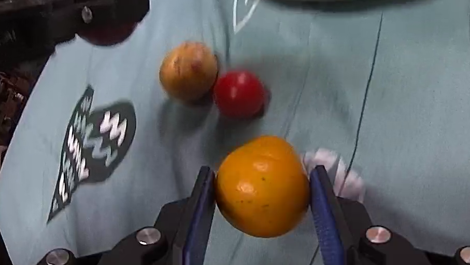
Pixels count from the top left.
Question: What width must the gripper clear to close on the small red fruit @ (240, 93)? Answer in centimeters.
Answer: 3.4 centimeters

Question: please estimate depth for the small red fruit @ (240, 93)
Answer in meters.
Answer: 0.192 meters

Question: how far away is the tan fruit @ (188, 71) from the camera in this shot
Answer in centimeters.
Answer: 21.4 centimeters

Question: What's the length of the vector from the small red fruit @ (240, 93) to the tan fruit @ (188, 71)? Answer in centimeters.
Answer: 4.6 centimeters

